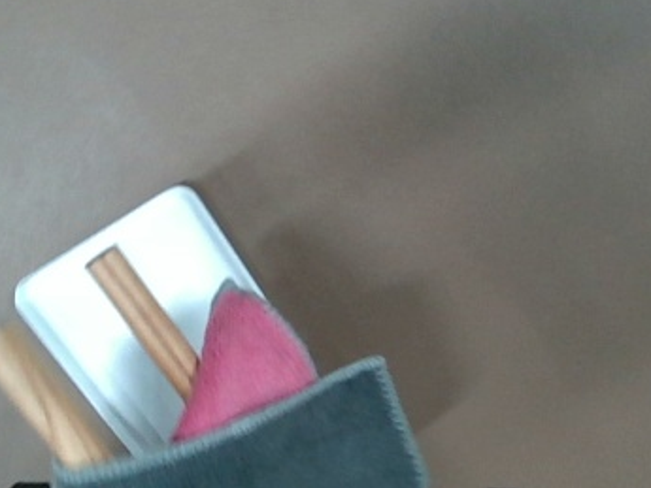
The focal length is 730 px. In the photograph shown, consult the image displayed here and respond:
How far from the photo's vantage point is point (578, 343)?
40.5cm

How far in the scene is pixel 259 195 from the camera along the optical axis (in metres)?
0.367

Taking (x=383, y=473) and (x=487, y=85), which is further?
(x=487, y=85)

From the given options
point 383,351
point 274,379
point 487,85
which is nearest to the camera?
point 274,379

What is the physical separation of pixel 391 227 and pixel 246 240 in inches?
2.95

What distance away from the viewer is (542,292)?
0.396m

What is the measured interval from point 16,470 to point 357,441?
207 mm

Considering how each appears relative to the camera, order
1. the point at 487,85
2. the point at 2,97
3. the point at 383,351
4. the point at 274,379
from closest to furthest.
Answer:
the point at 274,379, the point at 2,97, the point at 487,85, the point at 383,351

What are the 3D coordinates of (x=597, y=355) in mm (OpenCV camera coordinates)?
(151, 62, 407)

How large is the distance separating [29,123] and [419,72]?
19.1cm

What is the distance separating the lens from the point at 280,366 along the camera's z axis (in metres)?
0.285

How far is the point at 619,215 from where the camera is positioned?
0.390m

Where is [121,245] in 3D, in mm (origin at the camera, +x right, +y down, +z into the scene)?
(-101, 1, 360)

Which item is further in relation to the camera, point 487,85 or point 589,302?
point 589,302

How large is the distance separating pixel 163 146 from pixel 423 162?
130 mm

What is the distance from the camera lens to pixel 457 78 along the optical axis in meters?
0.365

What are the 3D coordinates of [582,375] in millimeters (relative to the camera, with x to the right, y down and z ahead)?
(144, 74, 409)

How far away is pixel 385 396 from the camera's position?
31.5 cm

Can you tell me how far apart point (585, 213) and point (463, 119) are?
0.278 ft

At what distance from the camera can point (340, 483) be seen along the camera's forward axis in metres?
0.279

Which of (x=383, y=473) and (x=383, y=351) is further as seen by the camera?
(x=383, y=351)

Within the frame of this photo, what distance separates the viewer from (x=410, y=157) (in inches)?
14.62

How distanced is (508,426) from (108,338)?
0.225 metres
